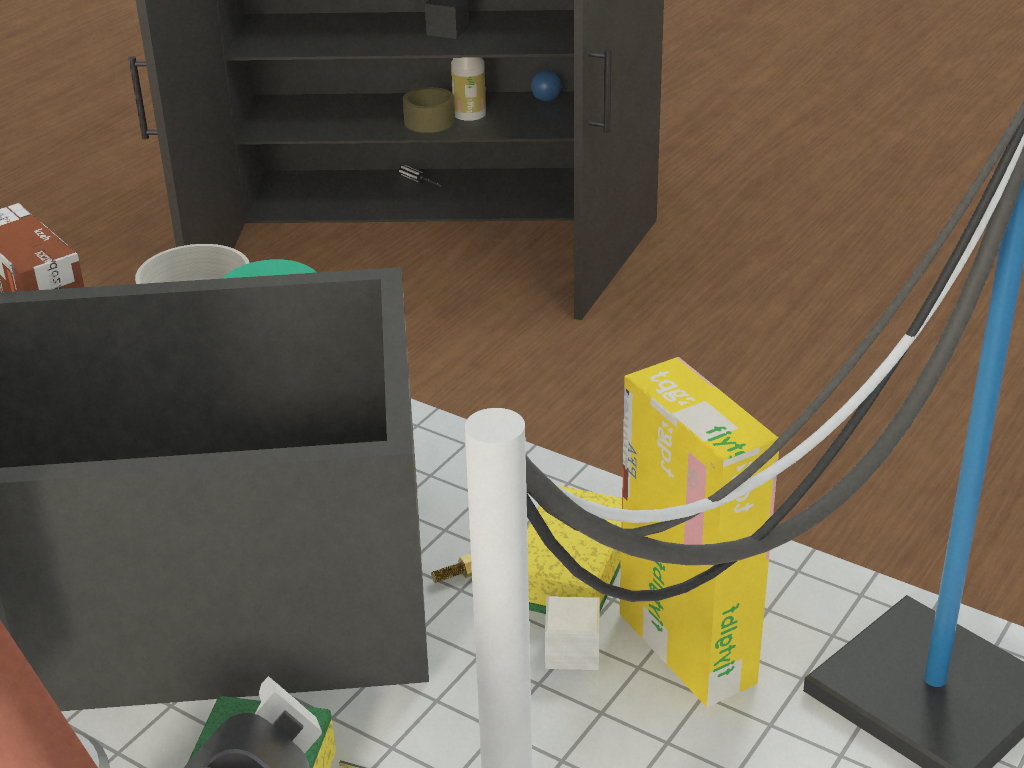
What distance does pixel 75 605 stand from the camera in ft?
2.884

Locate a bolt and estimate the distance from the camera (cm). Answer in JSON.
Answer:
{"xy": [454, 570], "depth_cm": 100.7}

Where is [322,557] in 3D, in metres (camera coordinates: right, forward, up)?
(-0.106, 0.875, -0.097)

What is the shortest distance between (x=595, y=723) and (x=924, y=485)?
1455 millimetres

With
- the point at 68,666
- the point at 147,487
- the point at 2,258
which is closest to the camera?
the point at 147,487

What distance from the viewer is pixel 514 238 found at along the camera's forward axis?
2.882 metres

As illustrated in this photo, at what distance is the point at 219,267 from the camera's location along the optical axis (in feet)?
3.922

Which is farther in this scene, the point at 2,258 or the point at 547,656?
the point at 2,258

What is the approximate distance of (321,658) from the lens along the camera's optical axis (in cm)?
91.8

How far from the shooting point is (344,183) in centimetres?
306.9

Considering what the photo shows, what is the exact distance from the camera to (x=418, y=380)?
2506mm

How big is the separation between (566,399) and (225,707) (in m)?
1.603

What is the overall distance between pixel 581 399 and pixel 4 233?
149.6cm

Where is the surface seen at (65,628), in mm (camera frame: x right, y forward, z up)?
(-252, 888, -138)

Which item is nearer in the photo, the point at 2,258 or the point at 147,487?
the point at 147,487

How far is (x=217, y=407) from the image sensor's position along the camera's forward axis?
1037mm

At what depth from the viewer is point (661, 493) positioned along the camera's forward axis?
2.896 ft

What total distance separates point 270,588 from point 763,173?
2.339m

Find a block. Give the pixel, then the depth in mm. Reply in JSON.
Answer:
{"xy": [572, 633], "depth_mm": 924}
